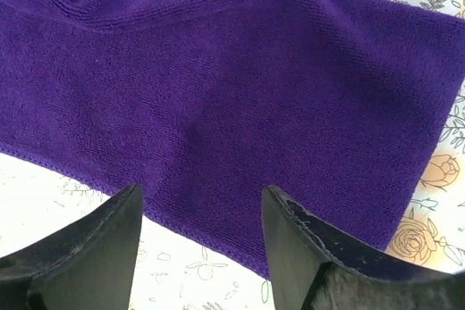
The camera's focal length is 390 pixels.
depth at the purple towel at 134,58:
0.21 meters.
the purple towel at 134,58 left/right of gripper:
Left.
